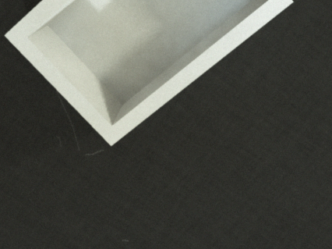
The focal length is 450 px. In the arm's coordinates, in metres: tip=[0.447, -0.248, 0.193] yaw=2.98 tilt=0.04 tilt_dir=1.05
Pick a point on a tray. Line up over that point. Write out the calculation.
Tray: at (150, 10)
Spot straight below the gripper: (209, 60)
Offset right in the picture ≈ -0.027 m
Offset up in the picture ≈ 0.018 m
Picture right, in the arm's axes = (cos(yaw), sin(yaw)) = (cos(2.98), sin(2.98)) = (-0.987, 0.161)
Picture up, in the arm's axes = (-sin(yaw), cos(yaw)) = (-0.161, -0.987)
Move = offset right * picture right + offset up * picture up = -0.027 * (-0.987, 0.161) + 0.018 * (-0.161, -0.987) = (0.024, -0.022) m
Target = tip + move = (0.447, -0.248) + (0.024, -0.022) = (0.471, -0.270) m
Distance to move = sqrt(0.024^2 + (-0.022)^2) = 0.033 m
Lined up already (within 0.02 m)? 0.033 >= 0.02, so no
